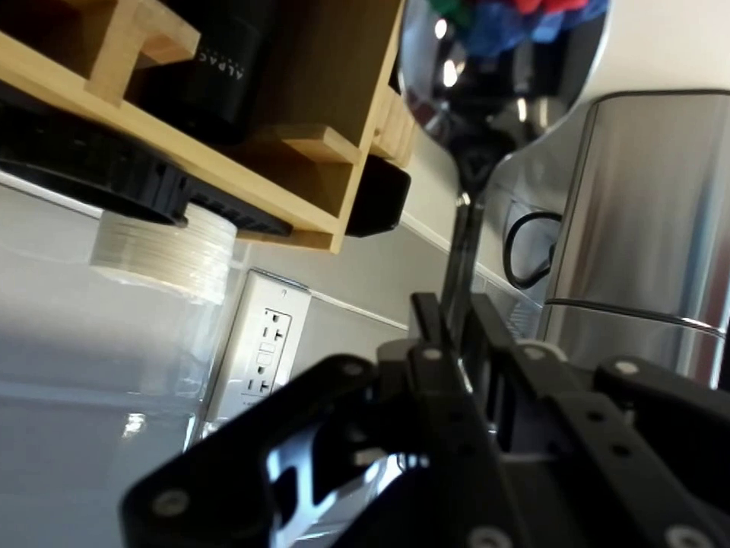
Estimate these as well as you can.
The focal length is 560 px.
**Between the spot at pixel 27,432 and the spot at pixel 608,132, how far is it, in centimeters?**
44

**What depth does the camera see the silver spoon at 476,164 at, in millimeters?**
151

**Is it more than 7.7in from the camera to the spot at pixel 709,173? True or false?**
true

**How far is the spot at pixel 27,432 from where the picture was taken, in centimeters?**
31

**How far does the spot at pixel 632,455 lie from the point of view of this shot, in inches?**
4

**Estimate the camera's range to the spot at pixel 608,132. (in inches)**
17

